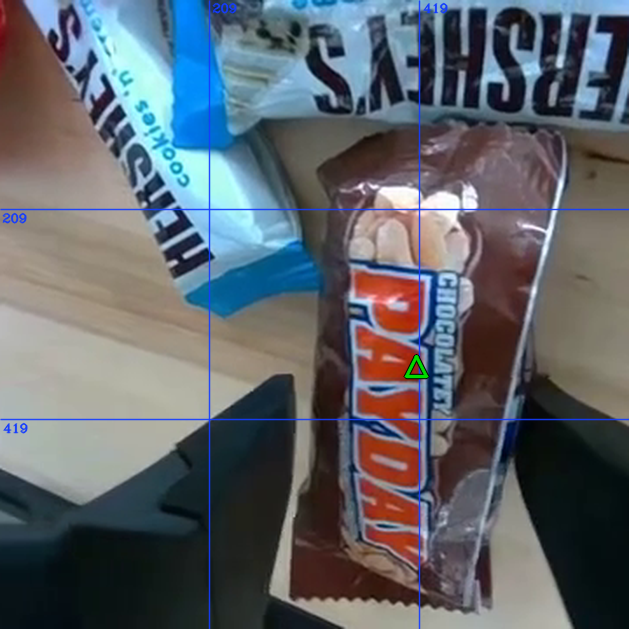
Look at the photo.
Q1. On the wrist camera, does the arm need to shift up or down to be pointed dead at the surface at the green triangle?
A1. Up.

